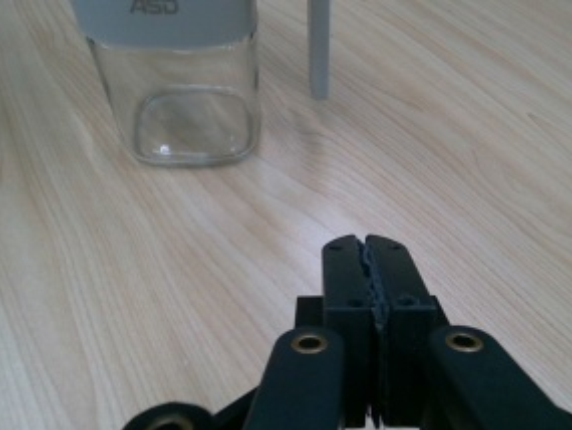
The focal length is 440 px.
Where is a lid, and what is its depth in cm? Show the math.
Position in the image: (137, 25)
Endpoints: (81, 25), (255, 25)
Size in pixels = 255 - 81 = 174 px
True size: about 6.9 cm
Depth = focal length * true size / size in pixels = 440 * 6.9 / 174 = 17.4 cm
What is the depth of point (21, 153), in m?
0.229
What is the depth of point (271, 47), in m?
0.309
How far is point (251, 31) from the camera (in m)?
0.188
